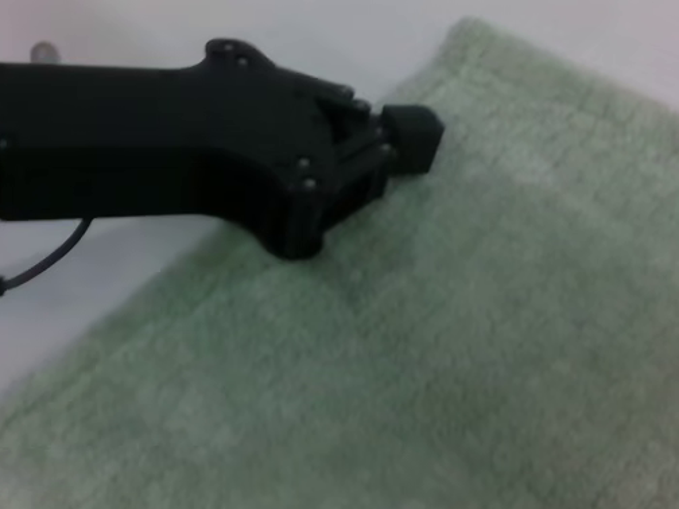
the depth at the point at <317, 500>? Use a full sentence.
The point at <317, 500> appears at a camera distance of 9.1 inches.

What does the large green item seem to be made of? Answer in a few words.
soft, fuzzy fabric

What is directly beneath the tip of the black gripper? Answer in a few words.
a green cloth

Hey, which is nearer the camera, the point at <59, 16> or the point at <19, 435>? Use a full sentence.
In the comparison between the point at <59, 16> and the point at <19, 435>, the closer to the camera is the point at <19, 435>.

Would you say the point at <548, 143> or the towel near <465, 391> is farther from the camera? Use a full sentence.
Of the point at <548, 143> and the towel near <465, 391>, the more distant from the viewpoint is the point at <548, 143>.

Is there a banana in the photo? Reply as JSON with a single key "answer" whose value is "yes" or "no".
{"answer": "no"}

